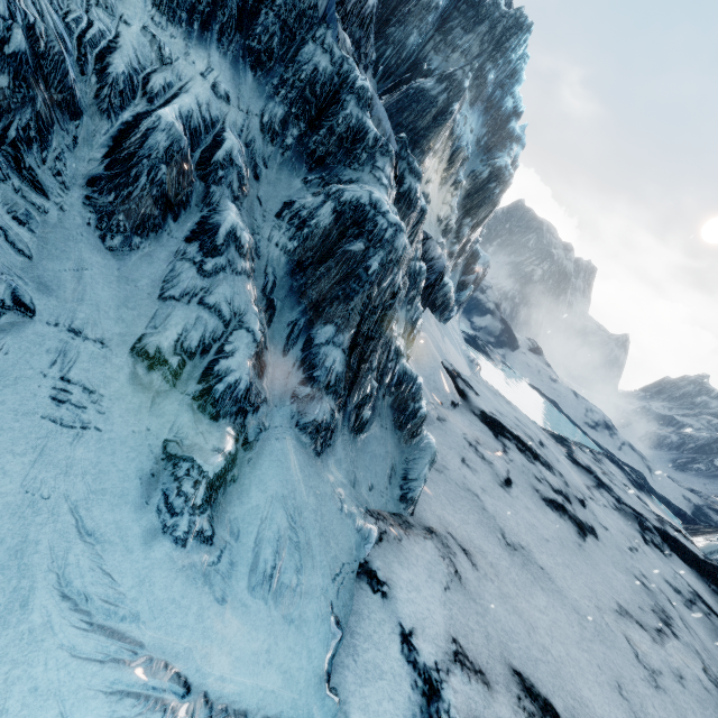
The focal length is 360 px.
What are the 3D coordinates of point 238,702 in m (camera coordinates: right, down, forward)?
(-0.75, 2.13, 2.22)

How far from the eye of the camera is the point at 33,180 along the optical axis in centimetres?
236

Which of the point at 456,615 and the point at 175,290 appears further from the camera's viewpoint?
the point at 456,615

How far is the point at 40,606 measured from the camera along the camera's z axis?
1.70 m

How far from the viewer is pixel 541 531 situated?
324 inches

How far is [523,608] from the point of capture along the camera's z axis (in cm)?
552

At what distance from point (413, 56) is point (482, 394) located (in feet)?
52.3

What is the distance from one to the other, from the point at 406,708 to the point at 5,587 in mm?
3093

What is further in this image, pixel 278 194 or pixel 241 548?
pixel 278 194

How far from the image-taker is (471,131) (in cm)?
1861

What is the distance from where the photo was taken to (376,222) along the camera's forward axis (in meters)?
4.17

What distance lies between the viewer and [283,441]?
350 centimetres

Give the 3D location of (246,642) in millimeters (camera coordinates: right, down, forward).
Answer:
(-780, 1960, 2484)

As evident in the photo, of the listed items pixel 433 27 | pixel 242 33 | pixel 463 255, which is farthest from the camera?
pixel 463 255

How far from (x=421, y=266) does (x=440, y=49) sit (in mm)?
15129

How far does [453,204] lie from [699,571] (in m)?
18.8

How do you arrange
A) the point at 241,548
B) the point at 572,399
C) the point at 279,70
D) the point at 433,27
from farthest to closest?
the point at 572,399 > the point at 433,27 > the point at 279,70 > the point at 241,548

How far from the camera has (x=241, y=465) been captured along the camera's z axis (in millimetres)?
3070

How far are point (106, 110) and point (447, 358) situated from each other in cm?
1307

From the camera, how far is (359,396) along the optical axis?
467 centimetres

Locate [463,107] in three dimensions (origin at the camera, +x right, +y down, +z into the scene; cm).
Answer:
(515, -1237, 1762)

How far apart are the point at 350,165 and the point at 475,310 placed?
48.3m

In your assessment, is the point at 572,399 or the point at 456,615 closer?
the point at 456,615
